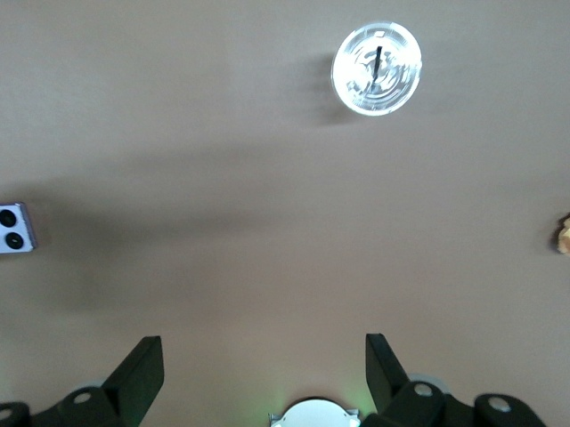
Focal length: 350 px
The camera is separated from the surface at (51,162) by 55 cm.
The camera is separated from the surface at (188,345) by 66 cm.
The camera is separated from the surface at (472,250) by 60 cm.
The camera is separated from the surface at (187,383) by 69 cm.
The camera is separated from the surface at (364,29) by 37 cm.
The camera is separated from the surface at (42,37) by 49 cm.
